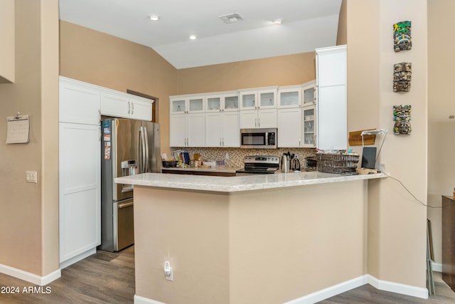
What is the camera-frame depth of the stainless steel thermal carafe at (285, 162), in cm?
410.9
